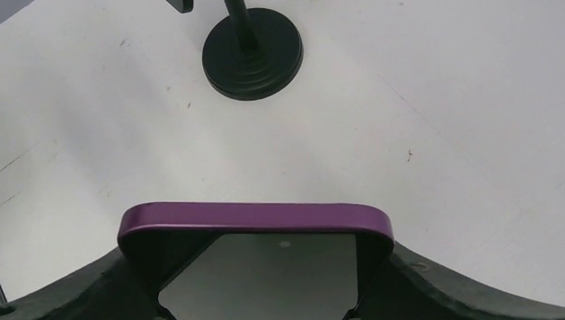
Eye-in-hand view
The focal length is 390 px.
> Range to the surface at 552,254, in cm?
32.8
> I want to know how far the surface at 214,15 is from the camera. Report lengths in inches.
18.6
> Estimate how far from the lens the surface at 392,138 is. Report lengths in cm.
38.5
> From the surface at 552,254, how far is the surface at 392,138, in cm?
16.4
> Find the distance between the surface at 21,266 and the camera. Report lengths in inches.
15.1
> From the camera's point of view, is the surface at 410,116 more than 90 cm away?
No.
